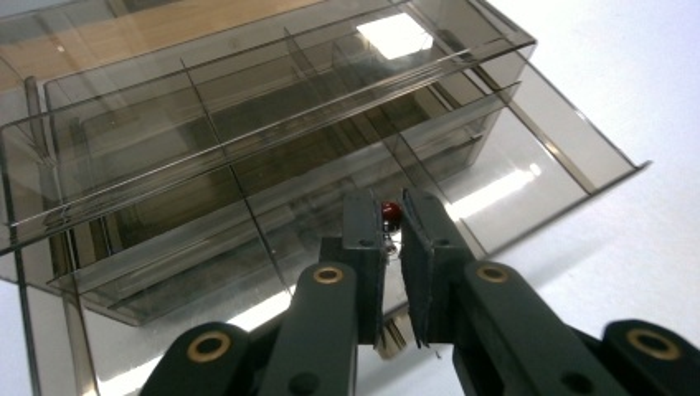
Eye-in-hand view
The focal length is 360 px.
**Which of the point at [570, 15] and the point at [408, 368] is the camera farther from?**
the point at [570, 15]

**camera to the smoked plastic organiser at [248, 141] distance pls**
14.1 centimeters

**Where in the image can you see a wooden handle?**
I don't see the wooden handle anywhere in the frame.

